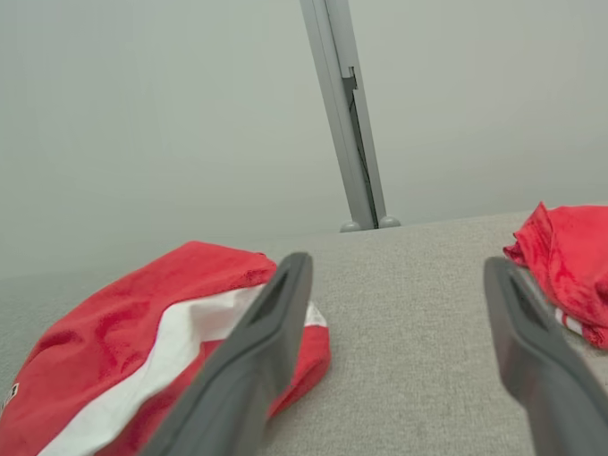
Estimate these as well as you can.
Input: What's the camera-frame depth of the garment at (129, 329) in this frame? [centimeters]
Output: Estimated at 26.4 centimeters.
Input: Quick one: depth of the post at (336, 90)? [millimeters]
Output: The post at (336, 90) sits about 700 millimeters away.
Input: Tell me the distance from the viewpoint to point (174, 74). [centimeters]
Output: Depth: 75.5 centimeters.
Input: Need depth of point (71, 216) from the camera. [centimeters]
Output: The depth is 93.9 centimeters.
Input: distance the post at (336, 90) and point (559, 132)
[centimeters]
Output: Looks like 35.7 centimeters.
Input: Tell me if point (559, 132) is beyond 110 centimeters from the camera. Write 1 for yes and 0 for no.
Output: 0
